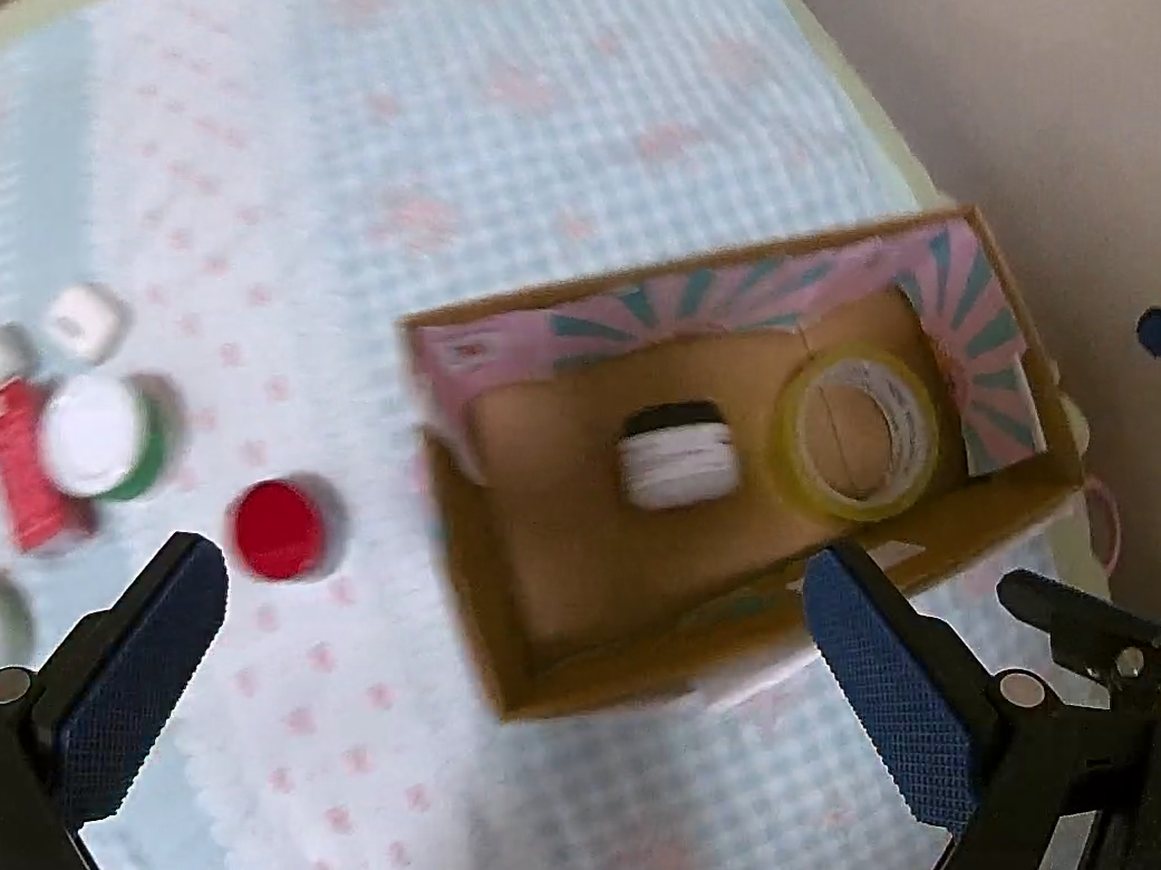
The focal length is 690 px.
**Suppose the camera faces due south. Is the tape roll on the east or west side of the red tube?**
west

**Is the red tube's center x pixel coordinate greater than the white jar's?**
no

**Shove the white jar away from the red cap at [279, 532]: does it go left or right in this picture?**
right

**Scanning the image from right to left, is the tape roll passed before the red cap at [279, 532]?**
yes

